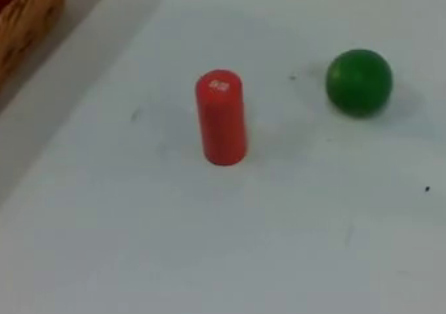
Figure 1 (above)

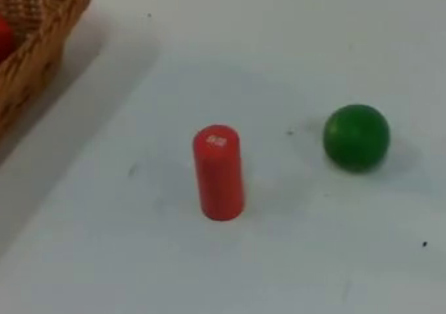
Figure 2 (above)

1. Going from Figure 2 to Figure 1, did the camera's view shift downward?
yes
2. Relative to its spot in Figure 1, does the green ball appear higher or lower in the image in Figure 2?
lower
